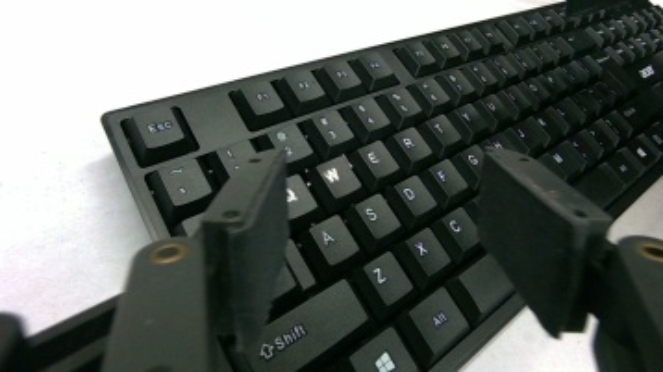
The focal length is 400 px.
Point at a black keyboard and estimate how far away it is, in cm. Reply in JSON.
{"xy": [536, 82], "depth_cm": 21.8}
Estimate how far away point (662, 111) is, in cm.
25.5
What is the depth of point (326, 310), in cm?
11.9
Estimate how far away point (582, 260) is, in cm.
6.9
